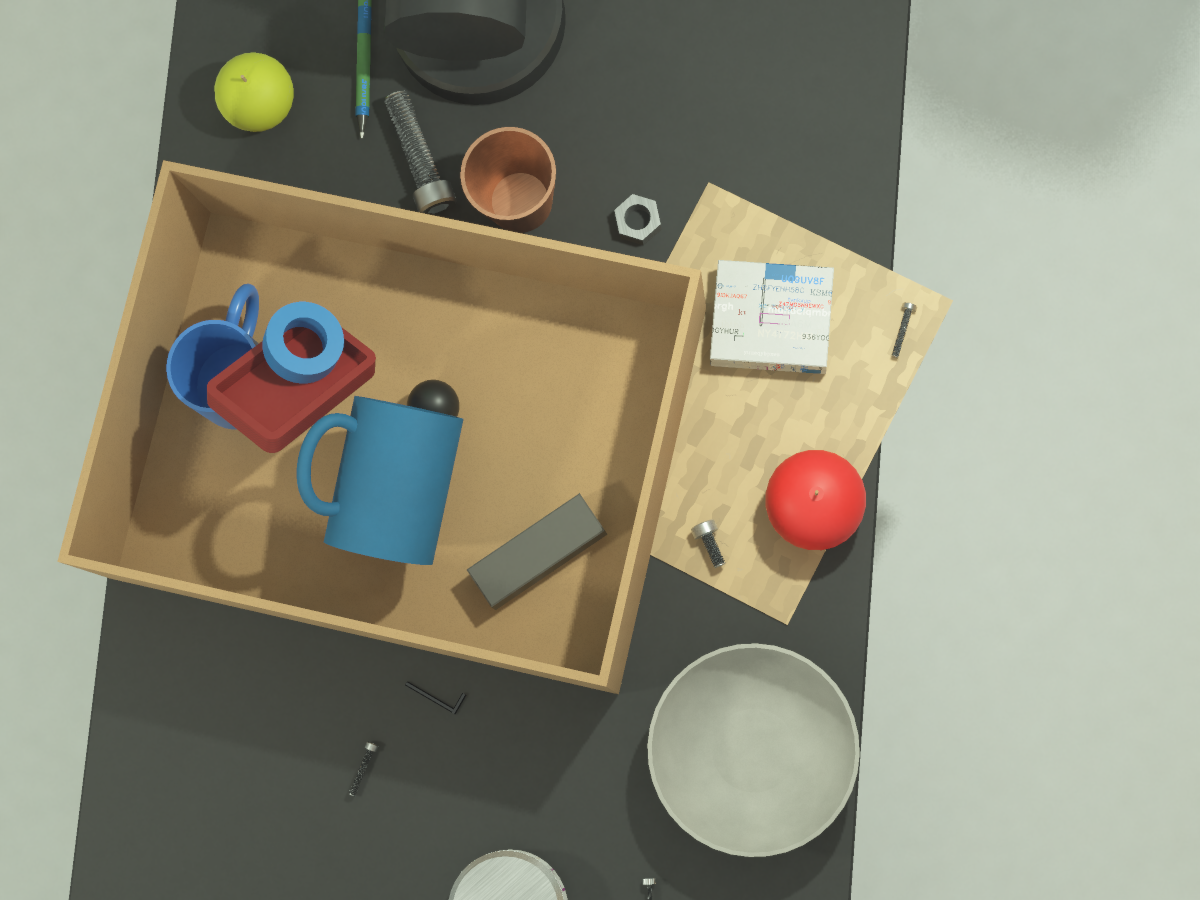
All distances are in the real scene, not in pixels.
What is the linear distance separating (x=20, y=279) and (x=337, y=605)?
884 millimetres

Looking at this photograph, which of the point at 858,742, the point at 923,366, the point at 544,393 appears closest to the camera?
the point at 858,742

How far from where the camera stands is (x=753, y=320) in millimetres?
1612

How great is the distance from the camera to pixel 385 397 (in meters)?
1.652

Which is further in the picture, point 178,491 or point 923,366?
point 923,366

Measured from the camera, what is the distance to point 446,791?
1.606 metres

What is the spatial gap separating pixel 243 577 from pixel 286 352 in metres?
0.193

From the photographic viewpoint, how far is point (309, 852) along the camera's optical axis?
1.607m

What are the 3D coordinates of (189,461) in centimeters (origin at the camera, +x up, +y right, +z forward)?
(-0.9, -31.4, 165.6)

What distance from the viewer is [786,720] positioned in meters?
1.590

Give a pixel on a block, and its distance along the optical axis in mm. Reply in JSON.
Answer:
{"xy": [536, 552], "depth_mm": 1597}

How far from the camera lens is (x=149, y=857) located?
161.6 cm

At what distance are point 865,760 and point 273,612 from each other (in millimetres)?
837

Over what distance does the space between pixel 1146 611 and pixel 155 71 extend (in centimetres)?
120.2

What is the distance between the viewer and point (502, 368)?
5.408 ft

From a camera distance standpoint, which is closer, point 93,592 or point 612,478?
point 612,478

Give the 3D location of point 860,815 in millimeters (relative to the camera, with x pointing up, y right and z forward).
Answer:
(-369, 263, 2183)

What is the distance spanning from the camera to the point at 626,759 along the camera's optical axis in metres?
1.600
